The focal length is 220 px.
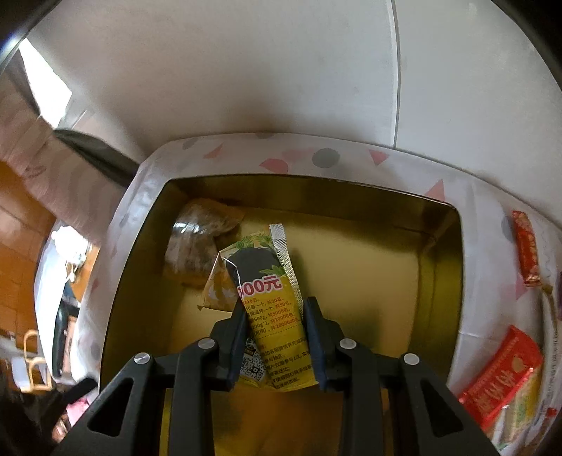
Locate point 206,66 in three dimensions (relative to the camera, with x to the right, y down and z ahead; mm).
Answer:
(-86, -215, 184)

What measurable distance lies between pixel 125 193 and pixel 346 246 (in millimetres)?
391

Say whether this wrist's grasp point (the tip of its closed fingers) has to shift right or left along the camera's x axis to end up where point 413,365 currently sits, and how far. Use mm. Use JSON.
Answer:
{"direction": "right", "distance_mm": 49}

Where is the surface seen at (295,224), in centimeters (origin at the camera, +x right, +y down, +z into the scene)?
(1.6, -1.8, 19.2)

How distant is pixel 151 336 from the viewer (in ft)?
0.644

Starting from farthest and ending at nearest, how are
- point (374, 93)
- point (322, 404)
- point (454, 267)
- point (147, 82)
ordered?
point (147, 82), point (374, 93), point (322, 404), point (454, 267)

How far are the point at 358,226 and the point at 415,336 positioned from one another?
102 mm

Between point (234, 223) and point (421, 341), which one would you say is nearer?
point (421, 341)

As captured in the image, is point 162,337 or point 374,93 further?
point 162,337

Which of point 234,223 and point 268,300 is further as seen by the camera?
point 234,223

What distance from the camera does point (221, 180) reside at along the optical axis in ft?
0.604

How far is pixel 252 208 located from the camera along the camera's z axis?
0.698 ft

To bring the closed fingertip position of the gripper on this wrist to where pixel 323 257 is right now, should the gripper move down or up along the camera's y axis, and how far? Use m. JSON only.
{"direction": "up", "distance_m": 0.025}

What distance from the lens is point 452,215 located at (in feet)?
0.348

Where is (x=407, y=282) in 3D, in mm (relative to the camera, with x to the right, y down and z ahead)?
(102, 30, 146)

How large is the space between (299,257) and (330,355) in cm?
11.3

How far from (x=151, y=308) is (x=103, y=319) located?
0.131 meters

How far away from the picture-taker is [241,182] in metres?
0.178

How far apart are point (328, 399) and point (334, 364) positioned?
0.099 meters

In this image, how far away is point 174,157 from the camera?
311 millimetres

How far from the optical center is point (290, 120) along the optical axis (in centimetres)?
23.7

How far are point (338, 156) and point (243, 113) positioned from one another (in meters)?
0.145

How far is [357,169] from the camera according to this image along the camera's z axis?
19.8 centimetres

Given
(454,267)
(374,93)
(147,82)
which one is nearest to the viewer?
(454,267)

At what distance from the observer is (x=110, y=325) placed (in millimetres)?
168

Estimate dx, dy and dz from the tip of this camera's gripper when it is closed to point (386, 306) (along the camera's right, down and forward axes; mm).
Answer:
(82, 11, 16)

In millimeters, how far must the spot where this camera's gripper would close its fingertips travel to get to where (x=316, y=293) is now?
46
